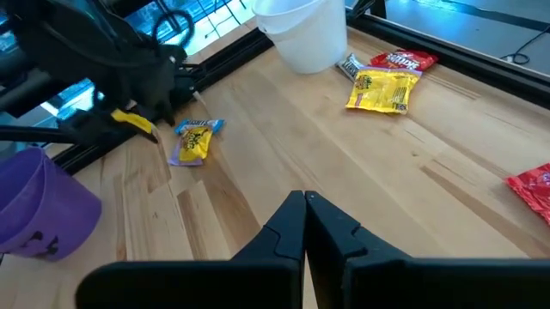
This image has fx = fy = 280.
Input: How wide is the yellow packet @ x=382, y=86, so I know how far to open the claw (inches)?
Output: 3.0
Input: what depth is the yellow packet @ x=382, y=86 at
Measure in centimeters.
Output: 37.2
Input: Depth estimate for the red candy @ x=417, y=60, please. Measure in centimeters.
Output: 37.8
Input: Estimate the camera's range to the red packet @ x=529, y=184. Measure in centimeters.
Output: 24.5
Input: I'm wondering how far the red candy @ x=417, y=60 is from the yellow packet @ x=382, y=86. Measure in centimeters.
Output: 6.2
